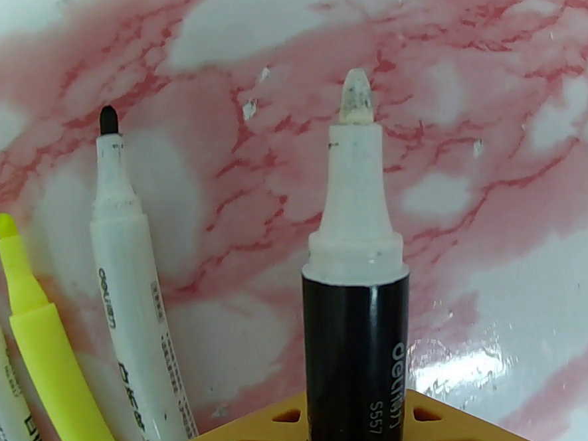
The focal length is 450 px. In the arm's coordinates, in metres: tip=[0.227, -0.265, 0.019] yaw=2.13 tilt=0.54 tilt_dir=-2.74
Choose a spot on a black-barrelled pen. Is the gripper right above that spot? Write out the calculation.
Black-barrelled pen: at (354, 322)
Going straight down, the gripper lands at: (331, 392)
Error right in the picture: about 0.000 m
Error up in the picture: about 0.026 m
Picture right, in the arm's axes = (cos(yaw), sin(yaw)) = (cos(2.13), sin(2.13)) = (-0.531, 0.848)
Picture up, in the arm's axes = (-sin(yaw), cos(yaw)) = (-0.848, -0.531)
Move = error right * picture right + error up * picture up = 0.000 * (-0.531, 0.848) + 0.026 * (-0.848, -0.531) = (-0.022, -0.014) m
Target = tip + move = (0.227, -0.265) + (-0.022, -0.014) = (0.205, -0.279) m
Length of the move = sqrt((-0.022)^2 + (-0.014)^2) = 0.026 m
Lined up (within 0.02 m)? 0.026 >= 0.02, so no
